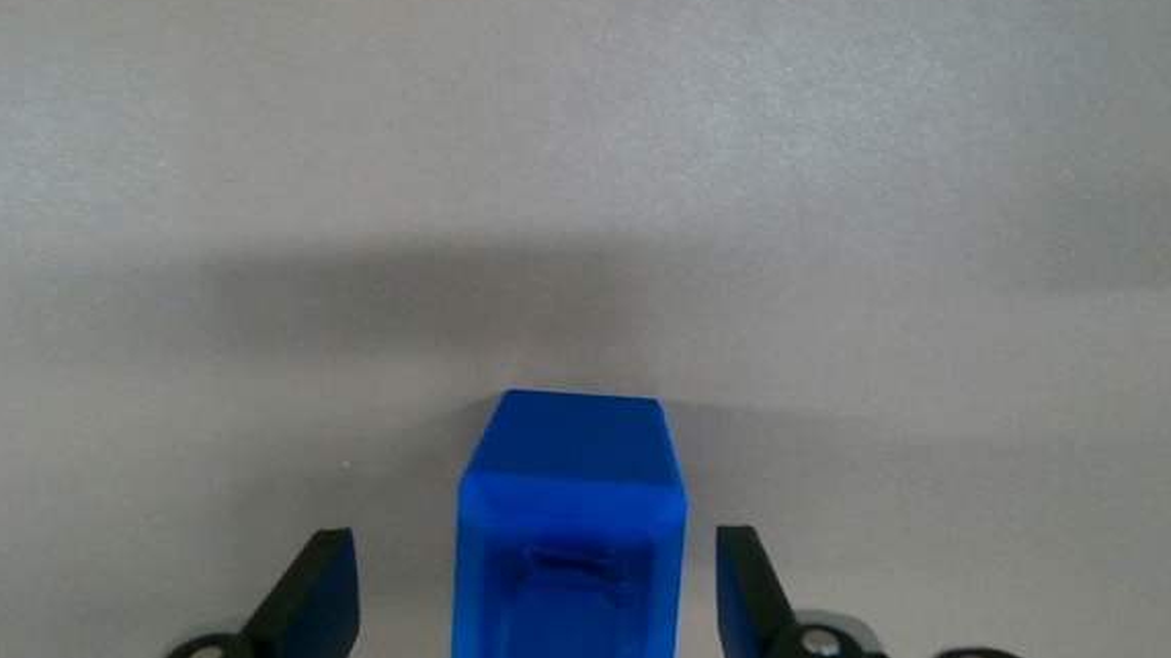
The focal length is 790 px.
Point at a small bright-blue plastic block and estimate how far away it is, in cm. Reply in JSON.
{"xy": [571, 488], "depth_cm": 15.6}
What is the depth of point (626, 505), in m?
0.154
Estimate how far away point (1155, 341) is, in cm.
21.5
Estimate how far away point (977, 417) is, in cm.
21.8
